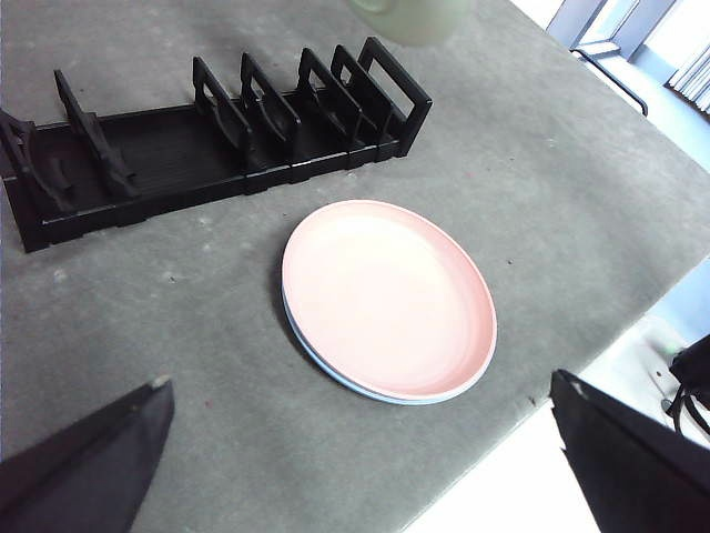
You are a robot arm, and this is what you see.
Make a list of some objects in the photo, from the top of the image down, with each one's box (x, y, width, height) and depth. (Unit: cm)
1. black dish rack: [0, 38, 432, 214]; 42.0 cm
2. pink plate: [283, 200, 213, 203]; 46.2 cm

